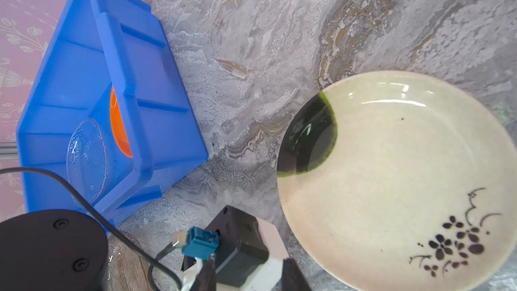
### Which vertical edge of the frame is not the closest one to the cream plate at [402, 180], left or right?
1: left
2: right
1

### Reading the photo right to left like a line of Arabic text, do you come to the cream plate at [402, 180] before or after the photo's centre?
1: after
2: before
2

